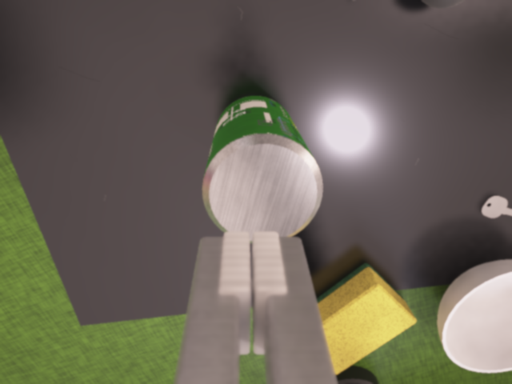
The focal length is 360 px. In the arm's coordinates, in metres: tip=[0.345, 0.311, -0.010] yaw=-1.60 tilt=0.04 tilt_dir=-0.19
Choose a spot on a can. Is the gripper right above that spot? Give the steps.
Can: pixel (260, 171)
Spot straight below the gripper: (245, 159)
Gap right in the picture ≈ 0.007 m
Gap up in the picture ≈ -0.007 m
Picture right, in the arm's axes = (cos(yaw), sin(yaw)) = (cos(-1.60), sin(-1.60)) = (-0.029, -1.000)
Picture up, in the arm's axes = (-sin(yaw), cos(yaw)) = (1.000, -0.029)
Move = gap right * picture right + gap up * picture up = 0.007 * (-0.029, -1.000) + (-0.007) * (1.000, -0.029) = (-0.007, -0.007) m
Goal = tip + move = (0.345, 0.311) + (-0.007, -0.007) = (0.338, 0.304) m
Distance to move = sqrt((-0.007)^2 + (-0.007)^2) = 0.010 m
Lined up (within 0.02 m)? 0.010 < 0.02, so yes
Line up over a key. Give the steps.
Key: pixel (495, 206)
Spot straight below the gripper: (245, 159)
Gap right in the picture ≈ 0.239 m
Gap up in the picture ≈ -0.087 m
Picture right, in the arm's axes = (cos(yaw), sin(yaw)) = (cos(-1.60), sin(-1.60)) = (-0.029, -1.000)
Picture up, in the arm's axes = (-sin(yaw), cos(yaw)) = (1.000, -0.029)
Move = gap right * picture right + gap up * picture up = 0.239 * (-0.029, -1.000) + (-0.087) * (1.000, -0.029) = (-0.094, -0.236) m
Goal = tip + move = (0.345, 0.311) + (-0.094, -0.236) = (0.251, 0.075) m
Distance to move = sqrt((-0.094)^2 + (-0.236)^2) = 0.254 m
Lined up before moving (within 0.02 m)? 0.254 >= 0.02, so no
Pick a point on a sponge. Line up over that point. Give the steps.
Sponge: pixel (361, 316)
Spot straight below the gripper: (245, 159)
Gap right in the picture ≈ 0.115 m
Gap up in the picture ≈ -0.190 m
Picture right, in the arm's axes = (cos(yaw), sin(yaw)) = (cos(-1.60), sin(-1.60)) = (-0.029, -1.000)
Picture up, in the arm's axes = (-sin(yaw), cos(yaw)) = (1.000, -0.029)
Move = gap right * picture right + gap up * picture up = 0.115 * (-0.029, -1.000) + (-0.190) * (1.000, -0.029) = (-0.193, -0.109) m
Goal = tip + move = (0.345, 0.311) + (-0.193, -0.109) = (0.152, 0.202) m
Distance to move = sqrt((-0.193)^2 + (-0.109)^2) = 0.222 m
Lined up before moving (within 0.02 m)? 0.222 >= 0.02, so no
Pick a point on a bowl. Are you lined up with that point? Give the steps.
Bowl: pixel (479, 318)
Spot straight below the gripper: (245, 159)
Gap right in the picture ≈ 0.263 m
Gap up in the picture ≈ -0.224 m
Picture right, in the arm's axes = (cos(yaw), sin(yaw)) = (cos(-1.60), sin(-1.60)) = (-0.029, -1.000)
Picture up, in the arm's axes = (-sin(yaw), cos(yaw)) = (1.000, -0.029)
Move = gap right * picture right + gap up * picture up = 0.263 * (-0.029, -1.000) + (-0.224) * (1.000, -0.029) = (-0.232, -0.257) m
Goal = tip + move = (0.345, 0.311) + (-0.232, -0.257) = (0.113, 0.054) m
Distance to move = sqrt((-0.232)^2 + (-0.257)^2) = 0.346 m
Lined up (within 0.02 m)? 0.346 >= 0.02, so no
